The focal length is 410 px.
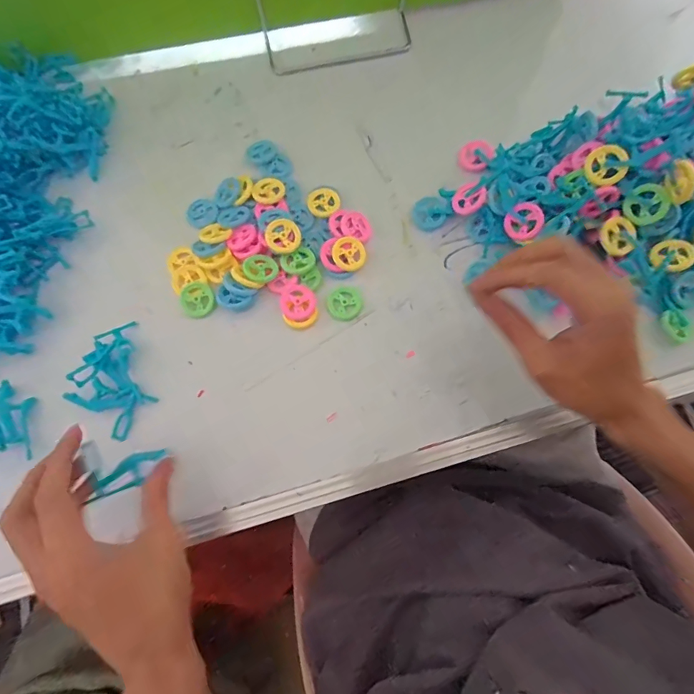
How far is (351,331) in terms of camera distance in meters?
0.354

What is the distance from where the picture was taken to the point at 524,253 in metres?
0.236

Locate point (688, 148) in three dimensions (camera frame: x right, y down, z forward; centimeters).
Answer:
(28.0, -16.3, 34.0)

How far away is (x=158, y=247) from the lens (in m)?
0.377

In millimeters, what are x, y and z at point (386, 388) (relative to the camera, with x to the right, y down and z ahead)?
(33, 34, 343)

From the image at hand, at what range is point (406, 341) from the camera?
34.9 centimetres

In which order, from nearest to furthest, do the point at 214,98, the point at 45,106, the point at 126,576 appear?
the point at 126,576, the point at 45,106, the point at 214,98

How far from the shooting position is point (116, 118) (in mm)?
415

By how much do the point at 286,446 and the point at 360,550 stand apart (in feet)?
0.328

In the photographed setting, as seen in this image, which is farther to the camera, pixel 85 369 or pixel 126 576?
pixel 85 369

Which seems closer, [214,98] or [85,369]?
[85,369]

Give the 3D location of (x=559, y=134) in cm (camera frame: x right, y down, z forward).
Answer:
(19.4, -19.4, 37.8)

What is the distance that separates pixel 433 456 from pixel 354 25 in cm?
44.5

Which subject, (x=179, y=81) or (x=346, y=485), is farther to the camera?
(x=179, y=81)

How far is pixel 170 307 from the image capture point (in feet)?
1.186

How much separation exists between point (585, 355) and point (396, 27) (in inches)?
15.85

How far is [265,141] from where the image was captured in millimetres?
395

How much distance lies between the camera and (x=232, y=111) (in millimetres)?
419

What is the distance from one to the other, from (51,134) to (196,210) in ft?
0.483

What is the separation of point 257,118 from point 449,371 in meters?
0.315

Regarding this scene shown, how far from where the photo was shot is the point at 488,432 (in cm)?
32.0

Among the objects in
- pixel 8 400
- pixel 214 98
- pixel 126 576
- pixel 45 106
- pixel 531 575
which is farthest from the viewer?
pixel 214 98

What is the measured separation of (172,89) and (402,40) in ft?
0.805
